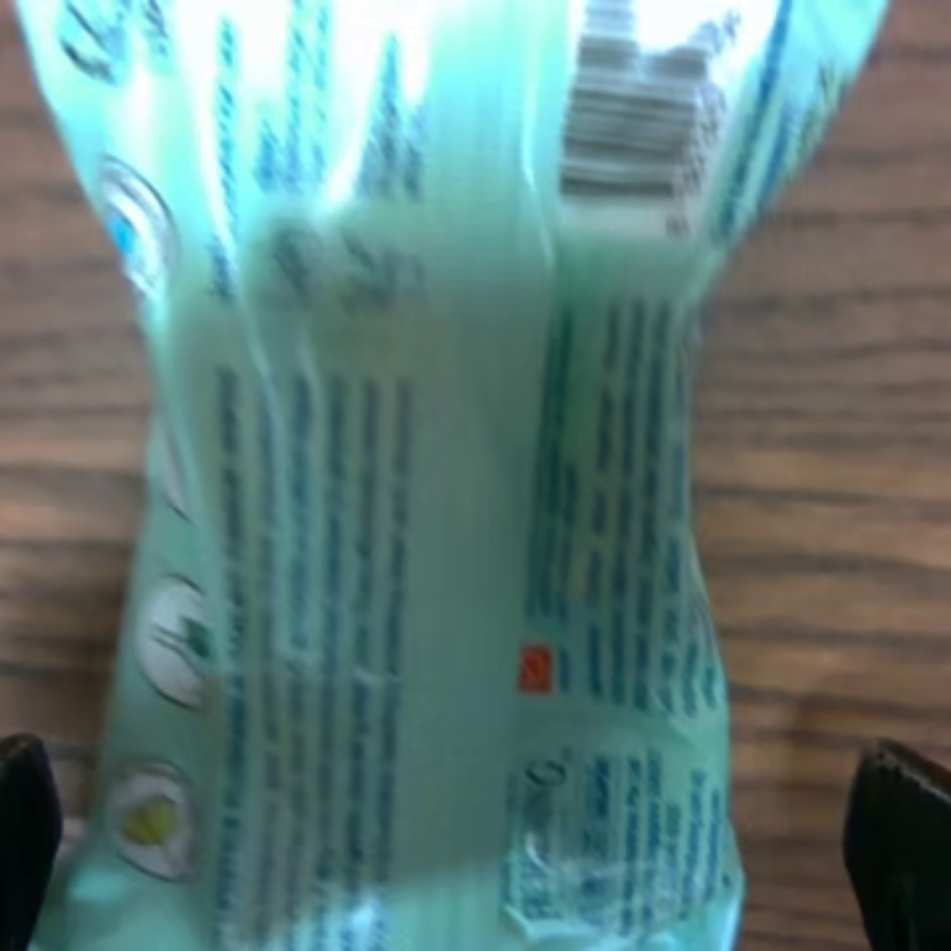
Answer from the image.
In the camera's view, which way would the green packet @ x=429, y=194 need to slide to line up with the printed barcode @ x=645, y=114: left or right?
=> right
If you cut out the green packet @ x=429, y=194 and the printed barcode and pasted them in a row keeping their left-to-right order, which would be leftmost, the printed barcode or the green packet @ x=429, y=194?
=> the green packet
